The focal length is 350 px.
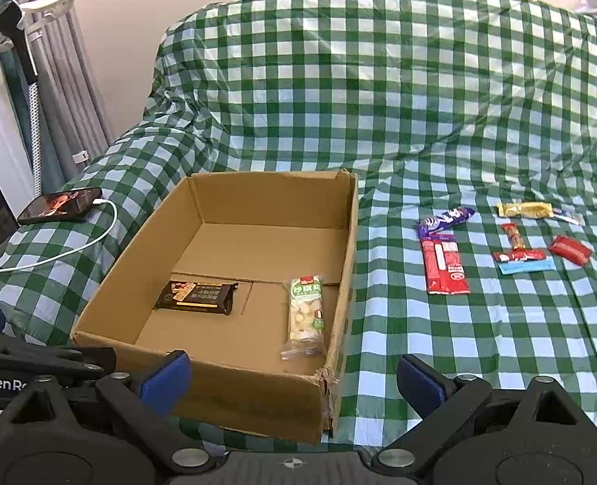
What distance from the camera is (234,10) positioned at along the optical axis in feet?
2.252

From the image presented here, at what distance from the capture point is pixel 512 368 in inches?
13.64

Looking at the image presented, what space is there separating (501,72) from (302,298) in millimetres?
679

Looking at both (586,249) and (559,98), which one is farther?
(559,98)

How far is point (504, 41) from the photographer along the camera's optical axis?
0.598 meters

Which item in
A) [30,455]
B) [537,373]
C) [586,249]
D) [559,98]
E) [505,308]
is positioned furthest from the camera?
[559,98]

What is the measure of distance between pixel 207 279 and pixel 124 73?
2.904ft

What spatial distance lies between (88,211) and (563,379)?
2.324 ft

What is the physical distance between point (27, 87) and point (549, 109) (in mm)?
1335

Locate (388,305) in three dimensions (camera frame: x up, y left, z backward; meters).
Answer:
(-0.084, -0.123, -0.458)

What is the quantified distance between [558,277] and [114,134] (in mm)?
1345

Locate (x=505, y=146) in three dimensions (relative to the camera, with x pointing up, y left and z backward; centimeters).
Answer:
(23.0, -47.2, -68.2)

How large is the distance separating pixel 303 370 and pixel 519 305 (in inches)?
12.74

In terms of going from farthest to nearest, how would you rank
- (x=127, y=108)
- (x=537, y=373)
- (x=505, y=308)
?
(x=127, y=108), (x=505, y=308), (x=537, y=373)

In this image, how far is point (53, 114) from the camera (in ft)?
2.467

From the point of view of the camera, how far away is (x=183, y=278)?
0.508 m

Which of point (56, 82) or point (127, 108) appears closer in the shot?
point (56, 82)

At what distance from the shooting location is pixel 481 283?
472 millimetres

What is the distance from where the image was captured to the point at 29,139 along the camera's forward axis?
0.798 meters

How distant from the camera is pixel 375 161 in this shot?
28.65 inches

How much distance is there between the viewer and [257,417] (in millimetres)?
313

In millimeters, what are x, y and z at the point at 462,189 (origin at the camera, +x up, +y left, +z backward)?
(116, -339, -666)

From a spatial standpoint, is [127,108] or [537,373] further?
[127,108]
